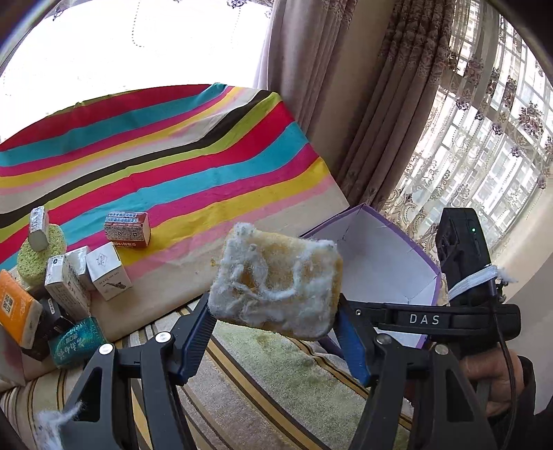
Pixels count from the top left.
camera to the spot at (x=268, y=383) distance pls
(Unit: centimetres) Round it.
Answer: 13
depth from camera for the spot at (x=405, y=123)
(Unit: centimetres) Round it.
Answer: 68
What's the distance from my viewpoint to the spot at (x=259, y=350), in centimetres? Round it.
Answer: 15
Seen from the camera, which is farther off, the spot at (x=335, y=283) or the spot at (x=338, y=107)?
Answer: spot at (x=338, y=107)
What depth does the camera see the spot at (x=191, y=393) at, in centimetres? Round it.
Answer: 11
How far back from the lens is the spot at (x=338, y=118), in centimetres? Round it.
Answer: 78
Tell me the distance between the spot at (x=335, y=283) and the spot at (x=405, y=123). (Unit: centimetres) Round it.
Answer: 94
